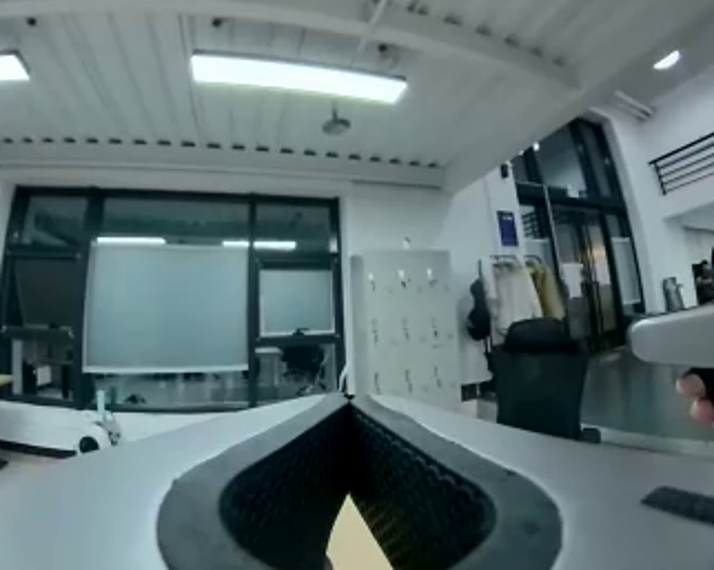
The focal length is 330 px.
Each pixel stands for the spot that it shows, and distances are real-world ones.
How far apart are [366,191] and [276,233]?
1.06m

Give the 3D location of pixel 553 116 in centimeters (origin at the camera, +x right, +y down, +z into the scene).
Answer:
(155.5, -127.1, 219.4)

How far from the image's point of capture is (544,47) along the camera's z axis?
171.1cm

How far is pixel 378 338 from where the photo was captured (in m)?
2.79

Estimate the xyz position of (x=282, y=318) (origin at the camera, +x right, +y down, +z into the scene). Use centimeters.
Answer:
(-73.5, 34.0, 329.4)

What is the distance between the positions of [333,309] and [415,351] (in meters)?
1.01

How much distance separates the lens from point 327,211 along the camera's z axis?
360.0 centimetres

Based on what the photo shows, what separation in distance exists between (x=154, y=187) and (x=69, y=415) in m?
2.29

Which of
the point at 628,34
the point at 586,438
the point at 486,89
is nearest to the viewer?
the point at 586,438

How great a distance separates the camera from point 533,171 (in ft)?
15.65

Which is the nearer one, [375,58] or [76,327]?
[375,58]

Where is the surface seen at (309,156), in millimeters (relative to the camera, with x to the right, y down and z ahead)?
(-472, -1267, 3111)

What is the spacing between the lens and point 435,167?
3.58 meters

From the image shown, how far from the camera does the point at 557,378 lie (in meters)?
1.54

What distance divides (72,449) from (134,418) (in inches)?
24.23

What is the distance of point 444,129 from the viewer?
9.099 feet

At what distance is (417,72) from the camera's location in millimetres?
1991

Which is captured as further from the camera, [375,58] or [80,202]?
[80,202]

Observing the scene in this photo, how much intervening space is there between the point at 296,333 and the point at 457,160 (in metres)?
2.48

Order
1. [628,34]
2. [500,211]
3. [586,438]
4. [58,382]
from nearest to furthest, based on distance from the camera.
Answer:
[586,438] < [628,34] < [58,382] < [500,211]

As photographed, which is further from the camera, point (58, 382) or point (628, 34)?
point (58, 382)

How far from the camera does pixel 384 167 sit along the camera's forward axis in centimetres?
337.6

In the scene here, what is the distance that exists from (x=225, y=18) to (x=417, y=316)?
261.4 centimetres
